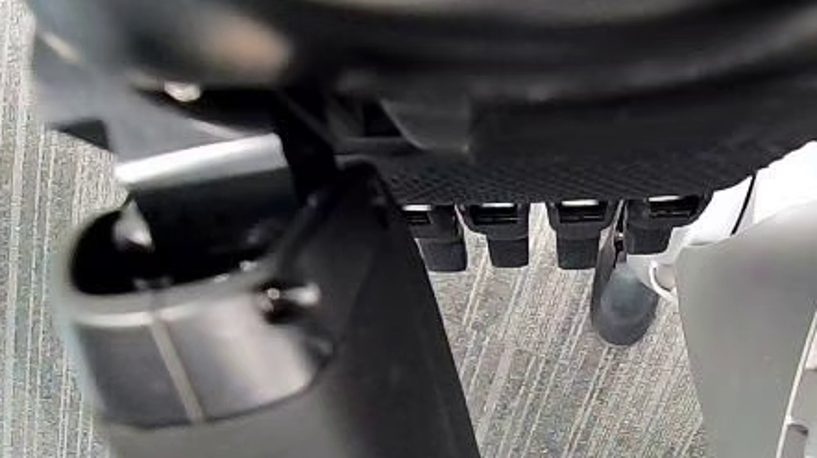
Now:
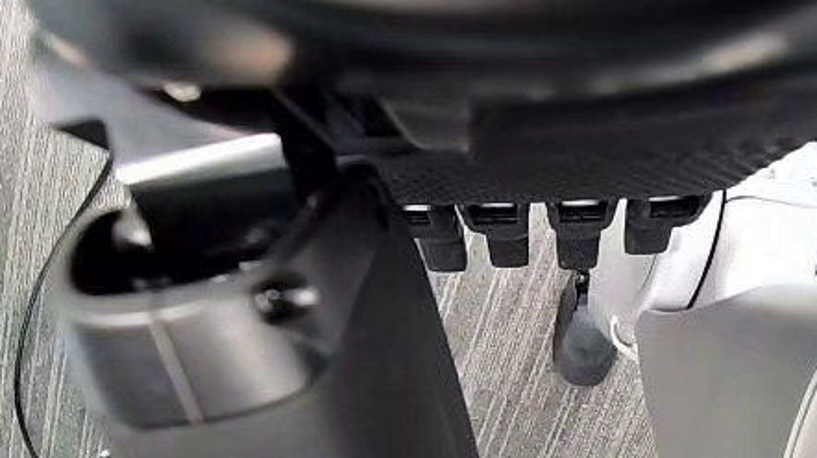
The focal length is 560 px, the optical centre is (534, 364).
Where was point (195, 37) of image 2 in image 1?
on the gripper
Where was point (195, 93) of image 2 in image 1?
on the gripper
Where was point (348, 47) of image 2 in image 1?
on the gripper
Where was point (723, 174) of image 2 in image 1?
on the gripper
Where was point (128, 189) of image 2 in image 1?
on the gripper
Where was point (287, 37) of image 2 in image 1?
on the gripper
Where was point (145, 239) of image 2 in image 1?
on the gripper
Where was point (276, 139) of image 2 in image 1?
on the gripper
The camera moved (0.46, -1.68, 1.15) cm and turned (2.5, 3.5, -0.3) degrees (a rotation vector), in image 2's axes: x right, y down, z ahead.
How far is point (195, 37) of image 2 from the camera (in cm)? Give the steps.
Match in image 1: it moves with the camera, so can't triangulate
Depth: about 4.3 cm
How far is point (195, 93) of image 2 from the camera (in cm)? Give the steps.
Match in image 1: it moves with the camera, so can't triangulate
Depth: about 4.8 cm
